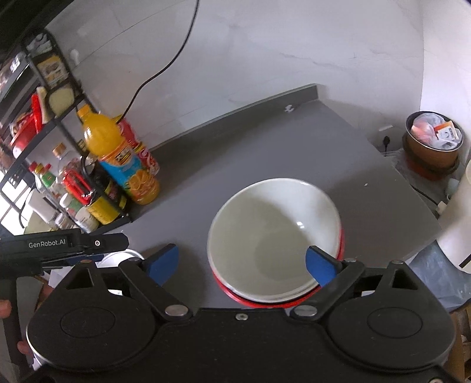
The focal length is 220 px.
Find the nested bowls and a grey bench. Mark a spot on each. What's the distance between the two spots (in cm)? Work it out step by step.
Nested bowls: at (274, 233), depth ≈ 31.7 cm
Grey bench: at (294, 153), depth ≈ 48.0 cm
Offset across the image ≈ 16.6 cm
Depth offset = 48.0 − 31.7 = 16.3 cm
Total distance = √(offset across the image² + depth offset²) = √(16.6² + 16.3²) = 23.3 cm
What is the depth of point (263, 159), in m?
0.50
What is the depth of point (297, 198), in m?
0.28
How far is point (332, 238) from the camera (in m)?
0.23
